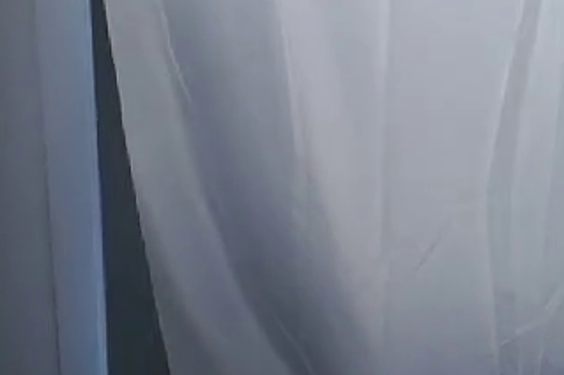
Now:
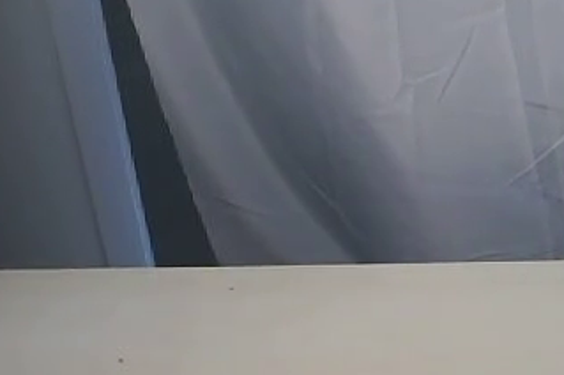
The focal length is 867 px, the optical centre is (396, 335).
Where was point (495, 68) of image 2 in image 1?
[471, 254]
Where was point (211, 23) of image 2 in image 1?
[204, 169]
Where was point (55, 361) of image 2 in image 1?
out of view
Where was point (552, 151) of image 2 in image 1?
[515, 337]
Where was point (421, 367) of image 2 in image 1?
out of view
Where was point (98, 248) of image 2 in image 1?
[53, 355]
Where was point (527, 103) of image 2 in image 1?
[497, 291]
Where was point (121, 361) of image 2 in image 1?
out of view
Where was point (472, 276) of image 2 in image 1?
out of view
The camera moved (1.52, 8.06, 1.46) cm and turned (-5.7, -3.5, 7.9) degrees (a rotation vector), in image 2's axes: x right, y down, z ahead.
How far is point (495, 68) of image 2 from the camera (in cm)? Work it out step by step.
Same point in image 1: (471, 254)
Lens distortion: small
With the camera's turn undone = (471, 254) rotated by (5.7, 3.5, -7.9) degrees = (508, 152)
Disparity in y = 152 - 68 = 84 px
Pixels from centre = 152 - 335 = -183 px
Depth = (focal length · move down - pixels from centre · move ahead) / disparity = (867 · 8.06 - (-183) · 1.46) / 84 = (6988.02 - (-267.18)) / 84 = 7255.2 / 84 = 86.4 cm
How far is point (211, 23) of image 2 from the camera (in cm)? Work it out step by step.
Same point in image 1: (204, 169)
Lens distortion: small
With the camera's turn undone = (204, 169) rotated by (5.7, 3.5, -7.9) degrees = (228, 105)
Disparity in y = 105 - 23 = 82 px
Pixels from centre = 105 - 335 = -230 px
Depth = (focal length · move down - pixels from centre · move ahead) / disparity = (867 · 8.06 - (-230) · 1.46) / 82 = (6988.02 - (-335.8)) / 82 = 7323.82 / 82 = 89.3 cm
